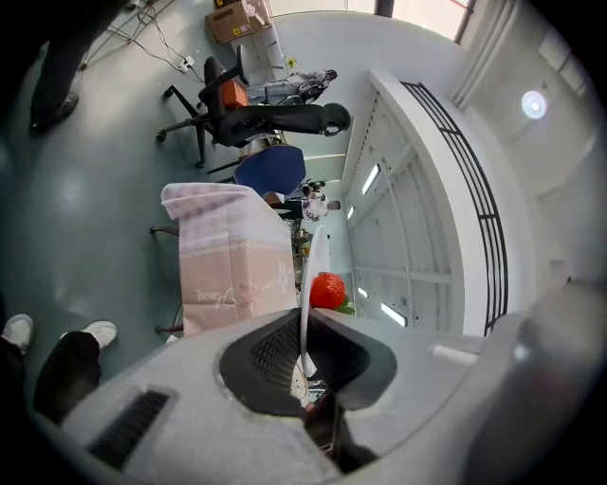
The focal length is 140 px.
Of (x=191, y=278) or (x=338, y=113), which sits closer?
(x=191, y=278)

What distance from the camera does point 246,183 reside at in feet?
3.38

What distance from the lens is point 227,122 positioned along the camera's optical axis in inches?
23.17

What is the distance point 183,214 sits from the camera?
0.47 m

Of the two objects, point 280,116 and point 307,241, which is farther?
point 307,241

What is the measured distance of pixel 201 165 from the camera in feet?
3.03

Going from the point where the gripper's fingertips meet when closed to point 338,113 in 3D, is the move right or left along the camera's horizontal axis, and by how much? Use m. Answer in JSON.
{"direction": "right", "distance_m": 0.180}

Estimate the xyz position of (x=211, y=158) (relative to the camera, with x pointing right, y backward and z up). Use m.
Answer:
(-0.847, -1.089, 0.750)

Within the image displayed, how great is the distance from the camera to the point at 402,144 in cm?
194.2

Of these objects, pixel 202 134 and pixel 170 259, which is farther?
pixel 202 134

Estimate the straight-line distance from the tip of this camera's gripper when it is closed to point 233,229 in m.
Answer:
0.40

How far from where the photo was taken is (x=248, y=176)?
1.01 m

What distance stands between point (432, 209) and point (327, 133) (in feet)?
6.45

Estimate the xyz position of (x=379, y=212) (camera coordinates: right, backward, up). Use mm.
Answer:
(2022, -3506, 714)

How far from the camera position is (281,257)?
765 millimetres

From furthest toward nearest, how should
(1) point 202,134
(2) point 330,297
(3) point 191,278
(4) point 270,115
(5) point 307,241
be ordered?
(5) point 307,241, (1) point 202,134, (4) point 270,115, (3) point 191,278, (2) point 330,297

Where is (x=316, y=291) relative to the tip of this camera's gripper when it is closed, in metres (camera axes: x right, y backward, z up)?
(0.003, -0.009, 0.009)

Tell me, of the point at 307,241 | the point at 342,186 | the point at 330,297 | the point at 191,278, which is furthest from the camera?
the point at 342,186

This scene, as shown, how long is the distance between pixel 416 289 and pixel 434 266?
685 millimetres

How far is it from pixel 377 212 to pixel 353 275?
2.36 m

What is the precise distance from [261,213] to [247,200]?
0.12 meters

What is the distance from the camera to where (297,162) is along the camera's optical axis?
1091mm

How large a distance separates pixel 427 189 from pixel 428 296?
1726 millimetres

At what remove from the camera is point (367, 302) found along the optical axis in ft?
15.11

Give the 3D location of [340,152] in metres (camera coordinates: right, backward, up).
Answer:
(1.144, -4.025, 2.760)

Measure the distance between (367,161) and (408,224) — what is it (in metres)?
2.27

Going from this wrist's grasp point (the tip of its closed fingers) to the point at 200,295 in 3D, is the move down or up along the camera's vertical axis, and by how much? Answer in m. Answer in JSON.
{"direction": "down", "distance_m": 0.136}
